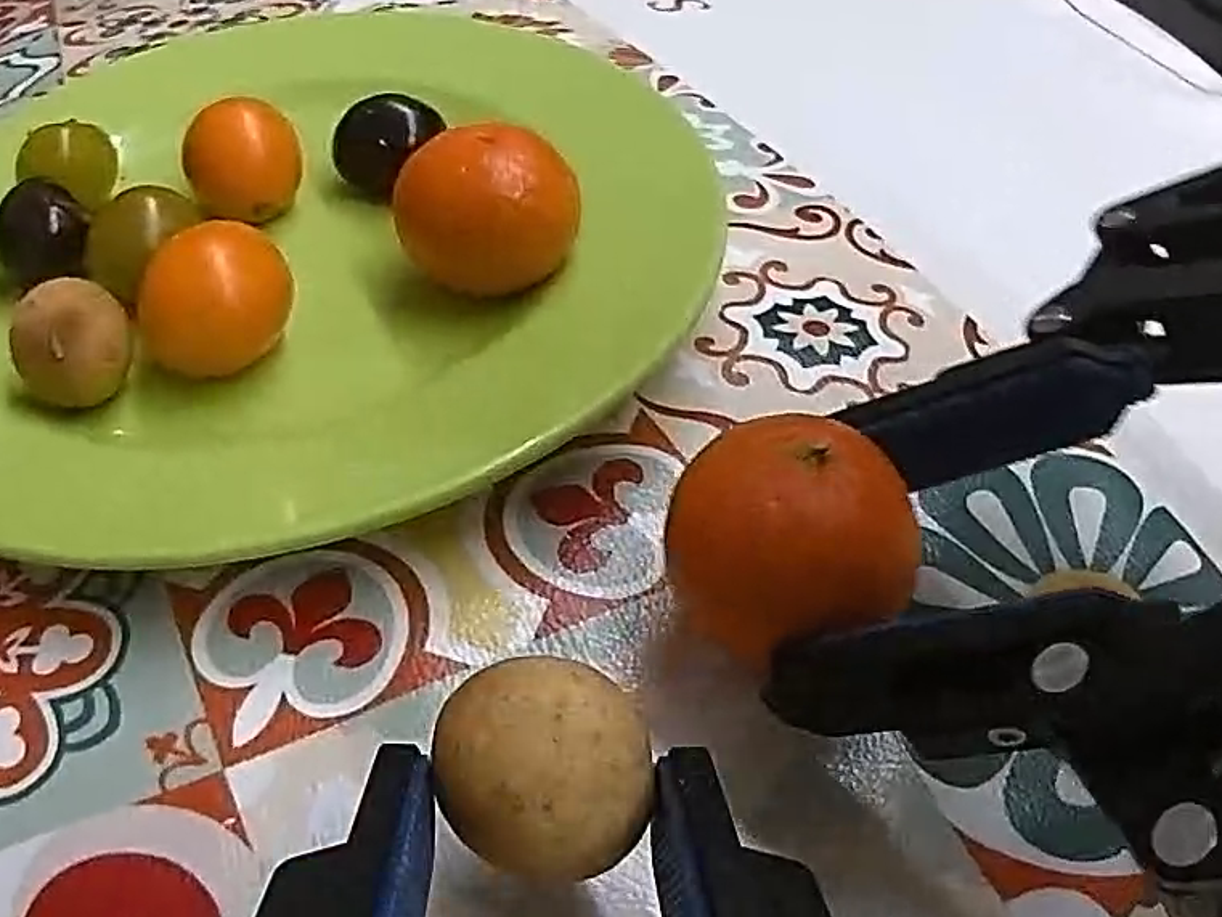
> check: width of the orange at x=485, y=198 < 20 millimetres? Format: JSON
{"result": false}
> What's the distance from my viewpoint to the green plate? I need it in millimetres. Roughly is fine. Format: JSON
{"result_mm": 196}
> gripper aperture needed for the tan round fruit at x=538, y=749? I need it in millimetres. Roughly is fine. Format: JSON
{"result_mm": 26}
